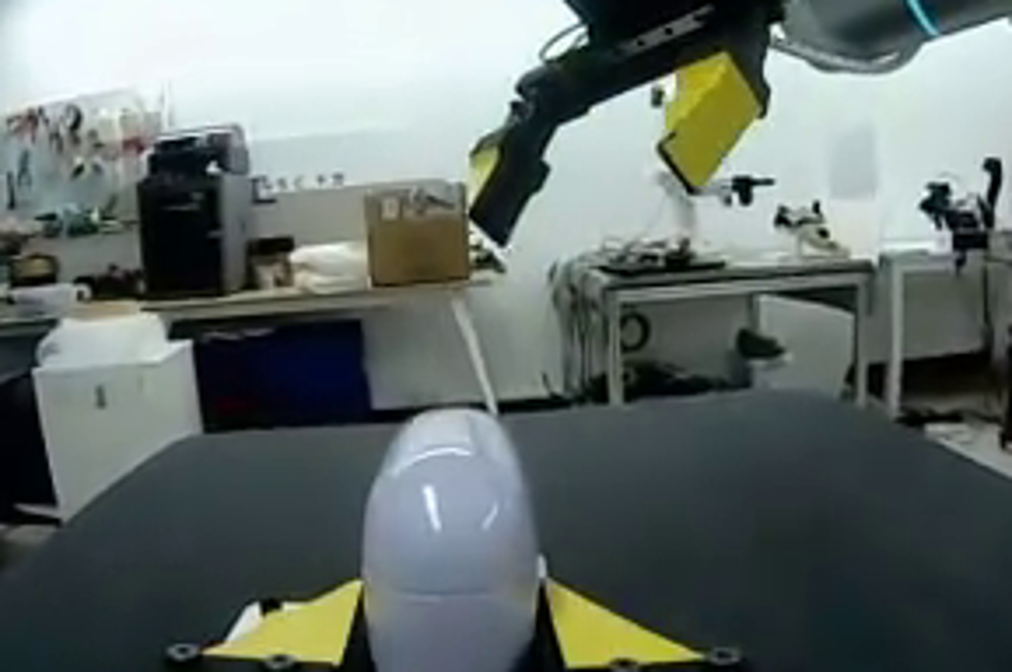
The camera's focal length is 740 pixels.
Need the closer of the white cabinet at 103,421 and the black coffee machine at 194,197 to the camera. white cabinet
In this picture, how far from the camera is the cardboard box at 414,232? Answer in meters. 2.531
